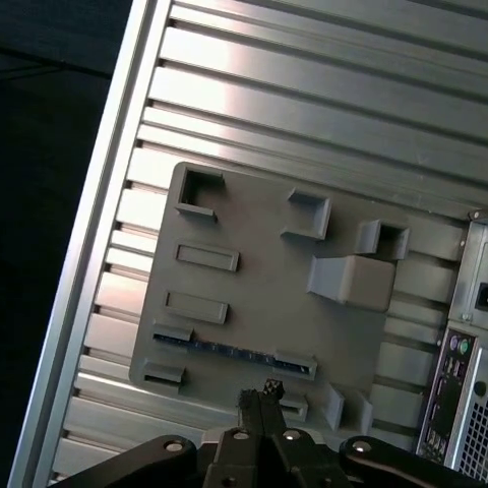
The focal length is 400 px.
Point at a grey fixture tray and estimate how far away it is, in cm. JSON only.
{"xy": [261, 292], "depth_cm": 36.4}
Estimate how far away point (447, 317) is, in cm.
37.0
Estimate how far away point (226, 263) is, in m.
0.356
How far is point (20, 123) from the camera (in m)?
1.183
